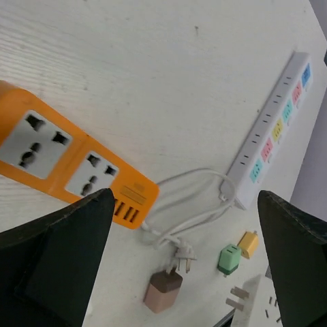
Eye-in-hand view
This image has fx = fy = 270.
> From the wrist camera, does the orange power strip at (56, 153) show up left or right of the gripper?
left
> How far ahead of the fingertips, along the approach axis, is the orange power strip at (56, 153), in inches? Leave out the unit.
1.3
